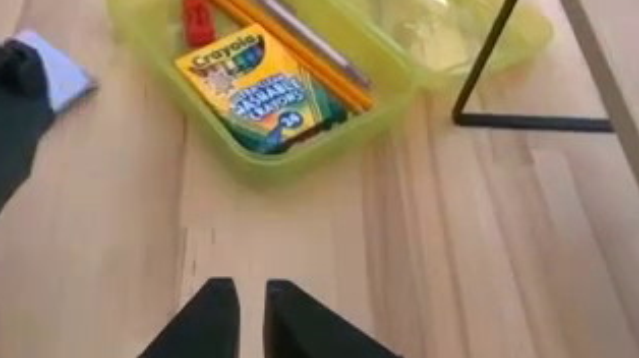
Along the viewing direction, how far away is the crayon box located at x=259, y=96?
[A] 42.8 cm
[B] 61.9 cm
A
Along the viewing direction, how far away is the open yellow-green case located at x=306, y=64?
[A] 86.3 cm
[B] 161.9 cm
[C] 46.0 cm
C
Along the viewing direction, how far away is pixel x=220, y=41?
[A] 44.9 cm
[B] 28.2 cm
A
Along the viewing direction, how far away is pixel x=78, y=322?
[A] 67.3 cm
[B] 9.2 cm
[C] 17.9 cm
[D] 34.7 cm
D
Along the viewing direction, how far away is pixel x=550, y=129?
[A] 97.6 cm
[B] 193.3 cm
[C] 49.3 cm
C
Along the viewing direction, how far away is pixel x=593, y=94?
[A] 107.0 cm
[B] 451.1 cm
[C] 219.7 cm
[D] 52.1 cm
D
